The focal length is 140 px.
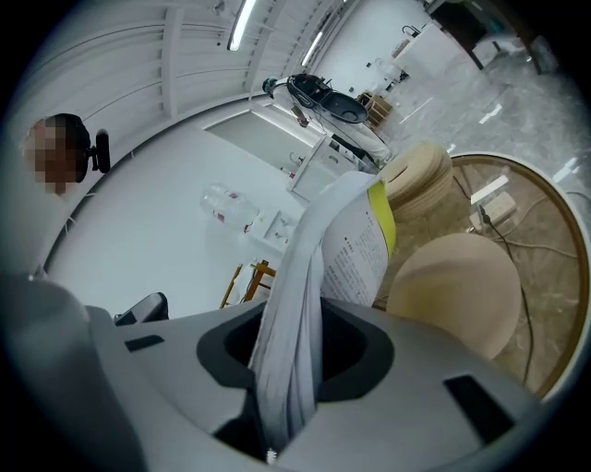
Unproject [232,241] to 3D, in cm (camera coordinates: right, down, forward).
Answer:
(-58.3, 9.9, 117.0)

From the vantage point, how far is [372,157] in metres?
1.43

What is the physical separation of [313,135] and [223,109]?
205.9 cm

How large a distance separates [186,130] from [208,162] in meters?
0.92

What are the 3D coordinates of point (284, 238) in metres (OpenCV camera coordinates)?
(-0.094, 0.054, 0.998)

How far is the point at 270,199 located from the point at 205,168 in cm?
85.7

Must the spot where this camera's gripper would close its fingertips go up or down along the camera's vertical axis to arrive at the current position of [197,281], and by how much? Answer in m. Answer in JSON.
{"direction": "down", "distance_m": 0.350}

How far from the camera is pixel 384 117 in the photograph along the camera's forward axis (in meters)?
2.16

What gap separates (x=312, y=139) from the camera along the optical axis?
112.79 inches

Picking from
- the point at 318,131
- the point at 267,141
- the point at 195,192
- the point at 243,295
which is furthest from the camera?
the point at 318,131

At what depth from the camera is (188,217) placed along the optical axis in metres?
1.09

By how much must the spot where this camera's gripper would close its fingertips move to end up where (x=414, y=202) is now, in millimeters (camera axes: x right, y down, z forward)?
(253, -113, 136)

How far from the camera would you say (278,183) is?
5.456 ft

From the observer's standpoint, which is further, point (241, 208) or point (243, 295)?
point (241, 208)

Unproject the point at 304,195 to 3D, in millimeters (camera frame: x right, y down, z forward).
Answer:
(77, -431, 1684)

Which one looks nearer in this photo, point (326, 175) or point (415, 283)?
point (415, 283)

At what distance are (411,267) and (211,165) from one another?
1.96m

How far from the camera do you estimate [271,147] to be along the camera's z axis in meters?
2.22

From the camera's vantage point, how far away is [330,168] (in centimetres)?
139.8

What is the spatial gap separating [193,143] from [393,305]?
2.49 meters

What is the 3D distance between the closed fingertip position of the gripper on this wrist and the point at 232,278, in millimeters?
1031

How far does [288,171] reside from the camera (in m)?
1.63

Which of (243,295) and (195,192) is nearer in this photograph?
(243,295)

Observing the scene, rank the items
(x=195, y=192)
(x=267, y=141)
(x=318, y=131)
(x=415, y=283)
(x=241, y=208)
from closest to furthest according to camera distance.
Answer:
1. (x=415, y=283)
2. (x=241, y=208)
3. (x=195, y=192)
4. (x=267, y=141)
5. (x=318, y=131)

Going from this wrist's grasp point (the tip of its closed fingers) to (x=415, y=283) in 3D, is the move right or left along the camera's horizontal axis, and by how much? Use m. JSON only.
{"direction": "right", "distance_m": 0.400}

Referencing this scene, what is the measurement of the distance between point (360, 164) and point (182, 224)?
7.846 ft

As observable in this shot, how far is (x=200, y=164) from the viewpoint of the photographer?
1357 mm
